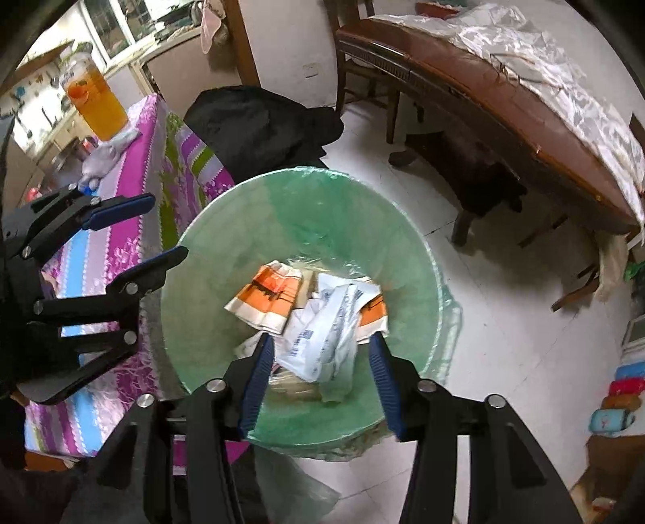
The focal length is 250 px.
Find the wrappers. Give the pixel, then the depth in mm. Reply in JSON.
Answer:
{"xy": [322, 322], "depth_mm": 267}

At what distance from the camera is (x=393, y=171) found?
1.149 m

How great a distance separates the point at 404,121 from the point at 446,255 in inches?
37.73

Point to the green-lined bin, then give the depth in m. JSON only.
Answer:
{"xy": [419, 258], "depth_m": 0.204}

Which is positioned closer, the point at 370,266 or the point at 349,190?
the point at 349,190

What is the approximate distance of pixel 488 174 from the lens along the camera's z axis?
846 millimetres

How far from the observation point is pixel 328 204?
26.6 centimetres

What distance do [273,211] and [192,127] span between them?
1.222 meters

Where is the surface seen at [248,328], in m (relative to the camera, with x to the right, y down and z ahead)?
(-0.097, 0.070, 0.312)

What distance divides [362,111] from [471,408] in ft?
5.754

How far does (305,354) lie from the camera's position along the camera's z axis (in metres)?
0.252

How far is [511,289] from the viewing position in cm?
87.3

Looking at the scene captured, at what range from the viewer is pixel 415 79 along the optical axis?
35.4 cm

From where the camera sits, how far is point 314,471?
70.1cm

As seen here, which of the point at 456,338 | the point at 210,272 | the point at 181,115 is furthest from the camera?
the point at 181,115

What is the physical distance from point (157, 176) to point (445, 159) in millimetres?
1054

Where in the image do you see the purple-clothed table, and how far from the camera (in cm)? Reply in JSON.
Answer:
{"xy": [169, 161], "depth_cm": 41.0}

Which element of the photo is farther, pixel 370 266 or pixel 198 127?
pixel 198 127

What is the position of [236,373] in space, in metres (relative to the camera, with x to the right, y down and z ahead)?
(-0.032, 0.037, 0.085)

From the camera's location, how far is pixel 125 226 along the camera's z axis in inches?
9.41
